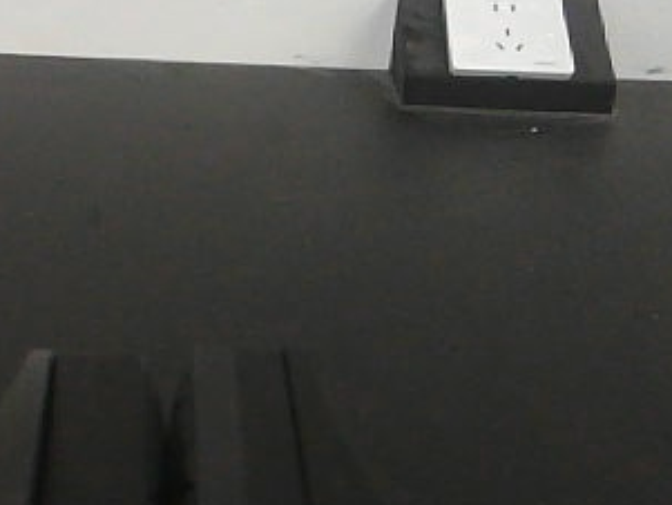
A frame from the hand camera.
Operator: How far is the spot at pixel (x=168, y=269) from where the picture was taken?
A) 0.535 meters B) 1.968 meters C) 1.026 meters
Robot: A
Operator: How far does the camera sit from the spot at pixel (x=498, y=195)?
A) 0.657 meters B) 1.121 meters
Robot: A
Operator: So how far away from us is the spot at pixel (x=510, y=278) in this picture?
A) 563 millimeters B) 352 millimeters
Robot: A
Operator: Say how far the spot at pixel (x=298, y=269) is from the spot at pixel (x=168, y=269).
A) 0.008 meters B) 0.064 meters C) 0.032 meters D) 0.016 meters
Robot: B
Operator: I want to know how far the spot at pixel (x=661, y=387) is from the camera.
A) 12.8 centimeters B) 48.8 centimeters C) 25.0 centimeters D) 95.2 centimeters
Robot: B
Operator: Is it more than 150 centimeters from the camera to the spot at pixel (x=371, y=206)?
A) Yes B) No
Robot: B
